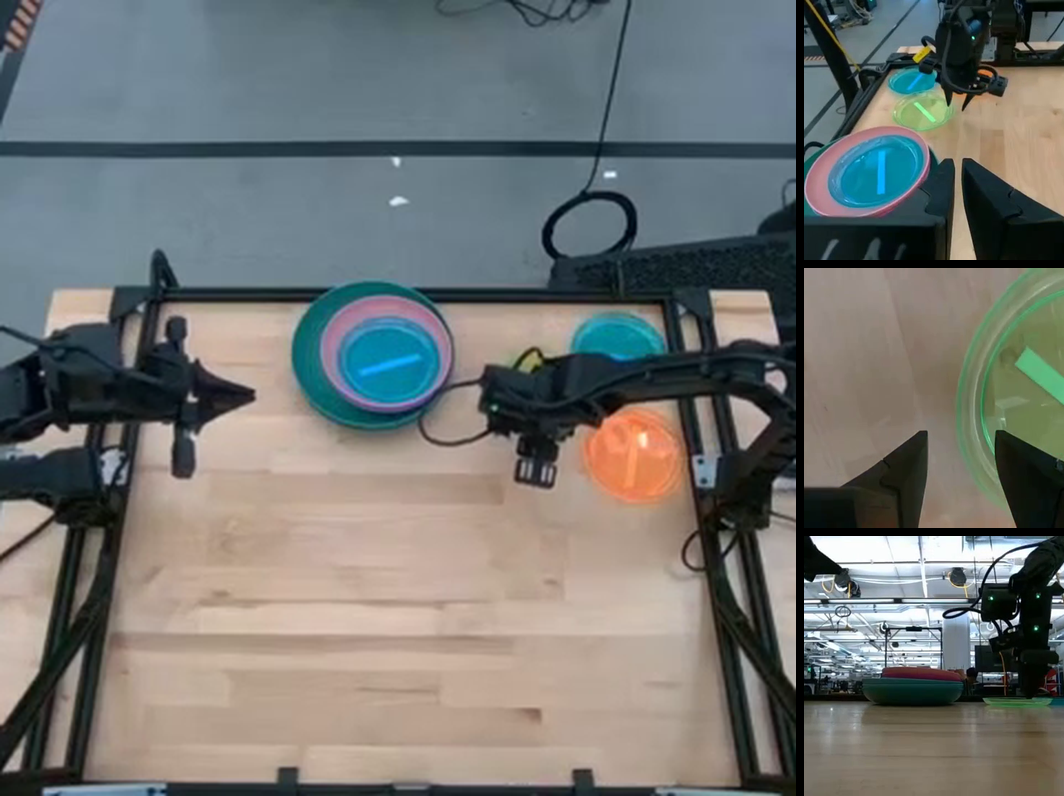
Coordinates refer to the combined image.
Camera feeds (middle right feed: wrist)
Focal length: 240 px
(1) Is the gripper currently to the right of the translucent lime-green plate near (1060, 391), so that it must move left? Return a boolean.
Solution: false
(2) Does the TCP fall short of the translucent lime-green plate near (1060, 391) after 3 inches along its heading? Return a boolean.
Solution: false
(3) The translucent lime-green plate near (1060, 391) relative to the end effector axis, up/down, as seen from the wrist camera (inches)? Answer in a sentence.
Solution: I'd say 0.4 inches up.
